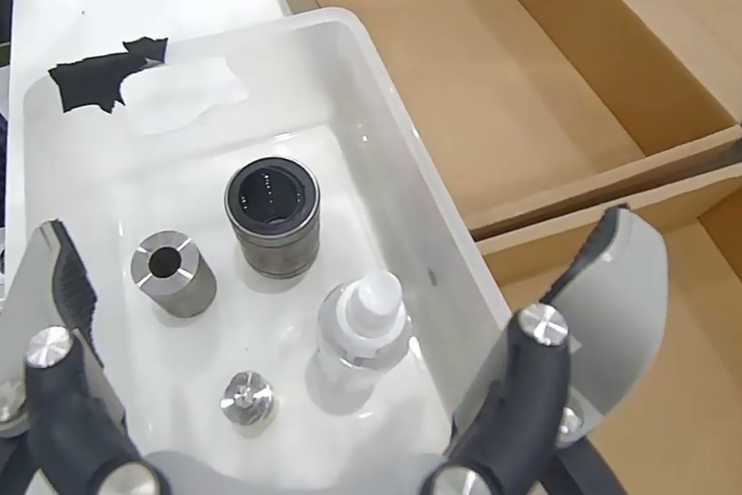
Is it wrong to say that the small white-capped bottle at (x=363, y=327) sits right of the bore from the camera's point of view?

No

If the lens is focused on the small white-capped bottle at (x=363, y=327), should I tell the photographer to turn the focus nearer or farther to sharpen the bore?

Farther

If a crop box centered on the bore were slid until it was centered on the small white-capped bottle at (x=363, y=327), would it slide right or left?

Right

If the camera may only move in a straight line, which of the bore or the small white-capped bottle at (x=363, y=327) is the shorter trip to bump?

The small white-capped bottle

